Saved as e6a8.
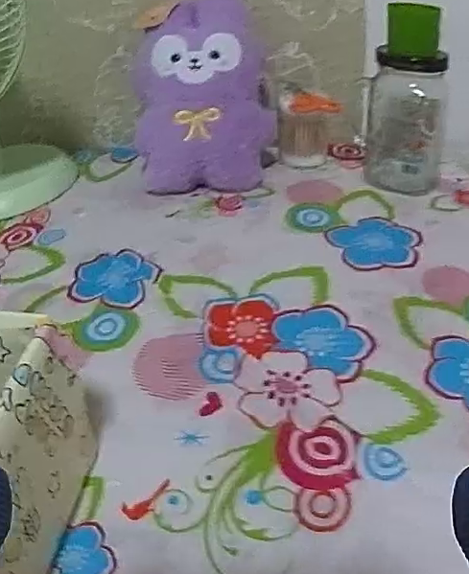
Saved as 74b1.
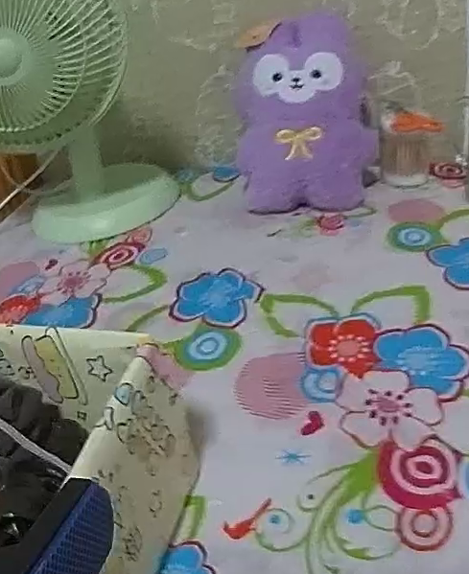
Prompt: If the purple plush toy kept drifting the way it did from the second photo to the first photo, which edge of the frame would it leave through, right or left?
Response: left

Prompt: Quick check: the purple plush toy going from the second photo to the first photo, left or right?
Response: left

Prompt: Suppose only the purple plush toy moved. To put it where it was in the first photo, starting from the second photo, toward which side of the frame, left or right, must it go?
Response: left

